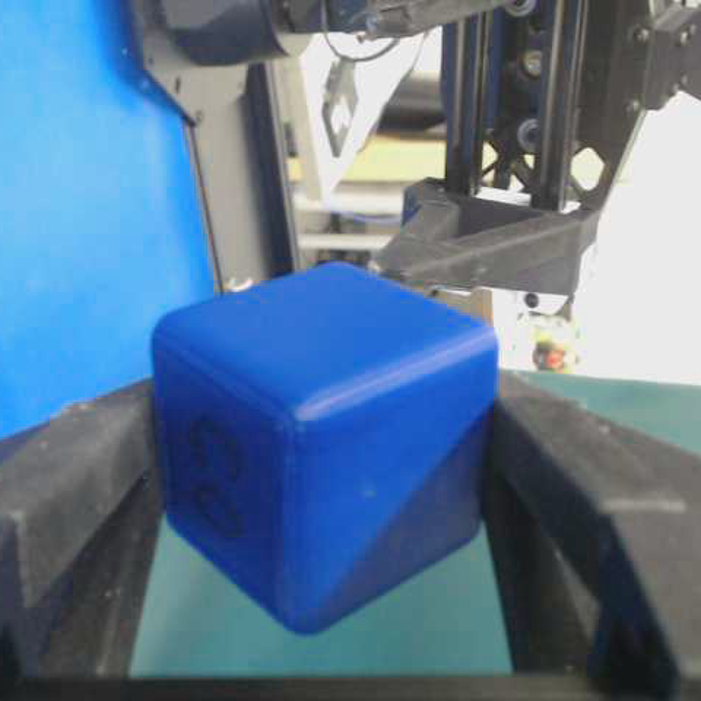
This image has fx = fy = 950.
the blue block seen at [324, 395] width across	51 mm.
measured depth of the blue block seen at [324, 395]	124 mm.
